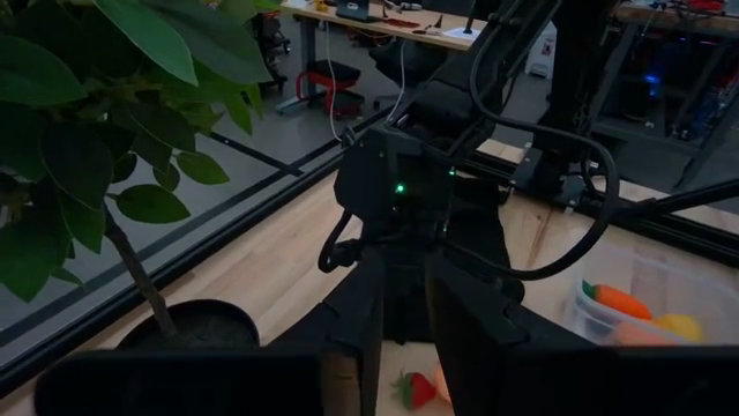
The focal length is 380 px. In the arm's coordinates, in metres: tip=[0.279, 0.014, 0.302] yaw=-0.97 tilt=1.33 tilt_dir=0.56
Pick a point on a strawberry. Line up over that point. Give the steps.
Strawberry: at (413, 388)
Spot straight below the gripper: below the image
Gap right in the image: about 0.073 m
Gap up in the image: about 0.142 m
Image right, in the arm's axes = (cos(yaw), sin(yaw)) = (cos(-0.97), sin(-0.97)) = (0.565, -0.825)
Image up, in the arm's axes = (-sin(yaw), cos(yaw)) = (0.825, 0.565)
Move = gap right * image right + gap up * image up = 0.073 * (0.565, -0.825) + 0.142 * (0.825, 0.565) = (0.158, 0.020) m
Target = tip + move = (0.279, 0.014) + (0.158, 0.020) = (0.437, 0.034) m
Length of the move = sqrt(0.158^2 + 0.020^2) = 0.159 m
Lined up before moving (within 0.02 m)? 0.159 >= 0.02, so no
